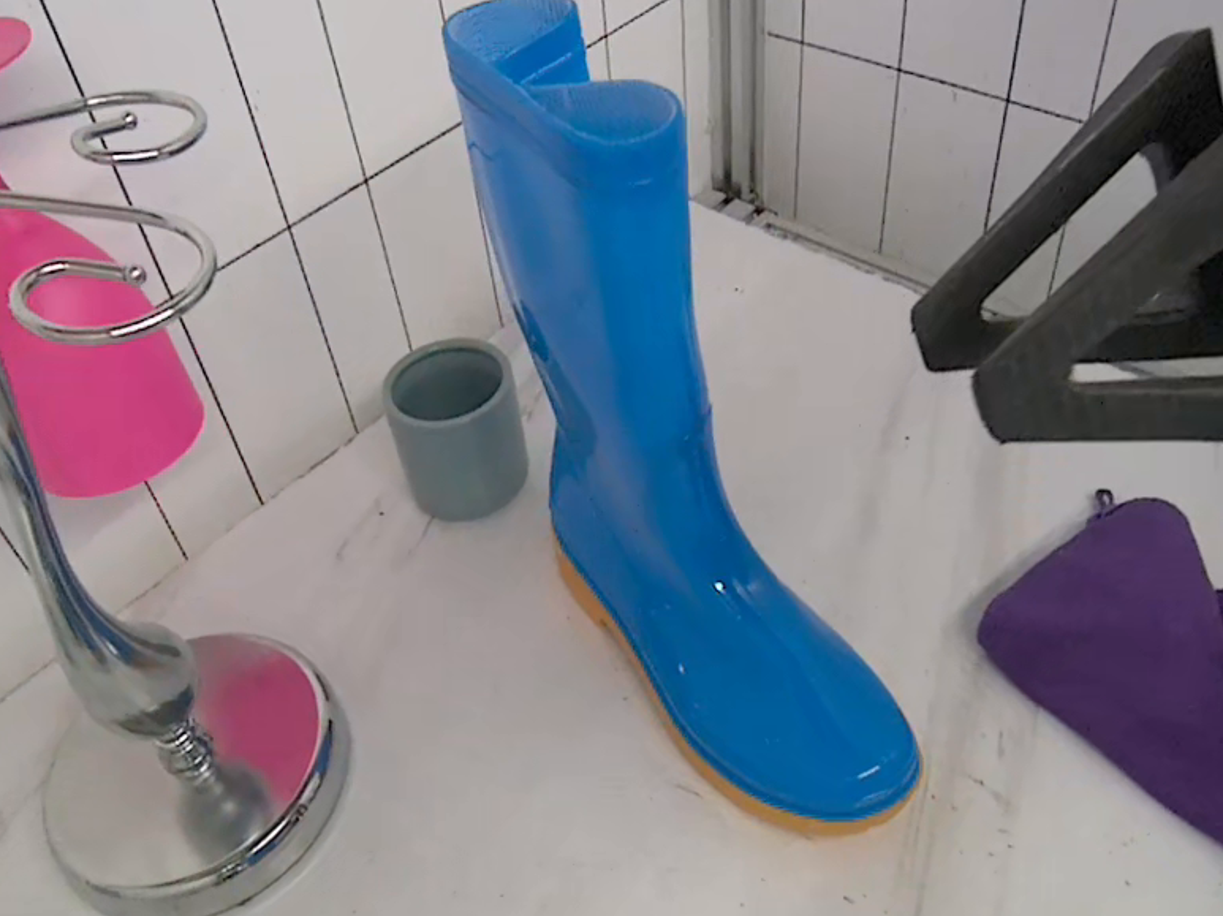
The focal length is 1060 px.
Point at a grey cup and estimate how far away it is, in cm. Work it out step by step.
Position in the image: (451, 397)
Endpoints: (396, 442), (519, 417)
Span in the image = √((519 − 396)² + (442 − 417)²) = 126 px
True span ≈ 6.8 cm
Depth = focal length × true span ÷ span in the image = 1060 × 6.8 ÷ 126 = 57.2 cm
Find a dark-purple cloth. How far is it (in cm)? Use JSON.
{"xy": [1188, 687], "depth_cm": 45.1}
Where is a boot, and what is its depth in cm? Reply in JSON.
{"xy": [777, 707], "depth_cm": 45.7}
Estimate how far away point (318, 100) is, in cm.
56.8
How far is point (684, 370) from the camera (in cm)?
40.9
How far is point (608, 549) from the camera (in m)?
0.512
